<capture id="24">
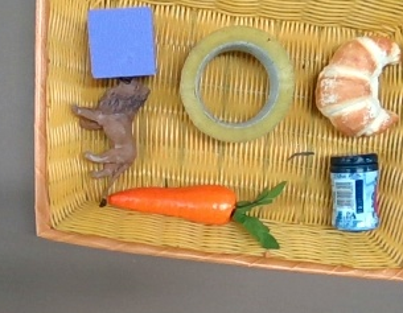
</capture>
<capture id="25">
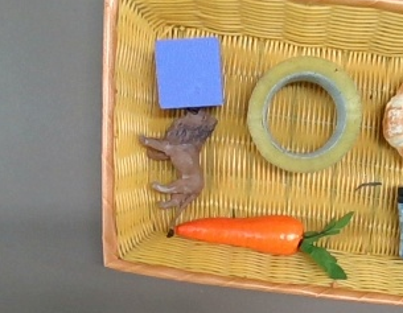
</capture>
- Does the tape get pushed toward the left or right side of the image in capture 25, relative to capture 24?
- Right
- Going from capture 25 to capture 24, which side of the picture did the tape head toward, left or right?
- Left
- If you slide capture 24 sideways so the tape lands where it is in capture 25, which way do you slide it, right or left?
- Right
